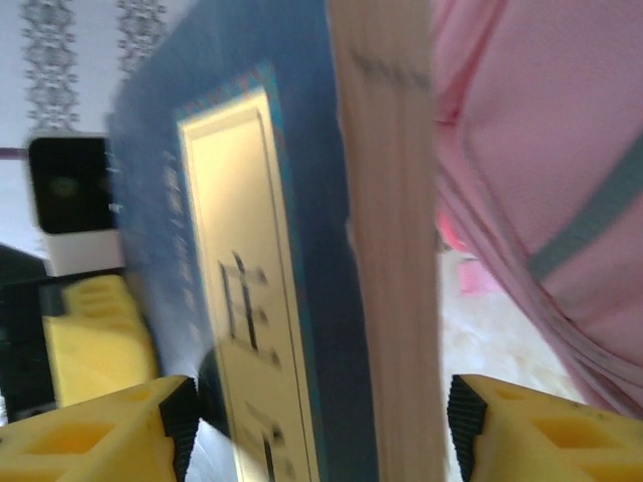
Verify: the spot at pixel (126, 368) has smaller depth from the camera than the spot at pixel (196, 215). no
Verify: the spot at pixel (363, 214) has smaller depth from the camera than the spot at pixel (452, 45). yes
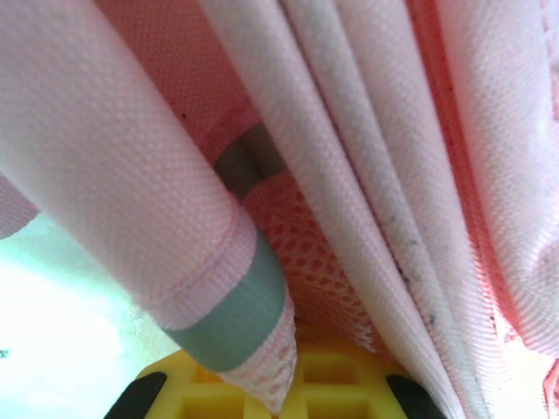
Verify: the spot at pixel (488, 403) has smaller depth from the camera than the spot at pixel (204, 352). no
